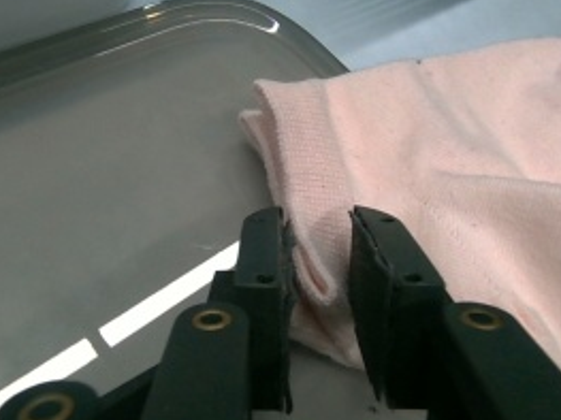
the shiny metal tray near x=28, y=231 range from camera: 107 millimetres
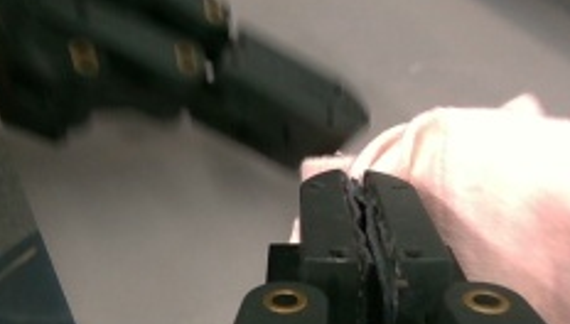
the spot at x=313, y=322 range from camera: 65 millimetres
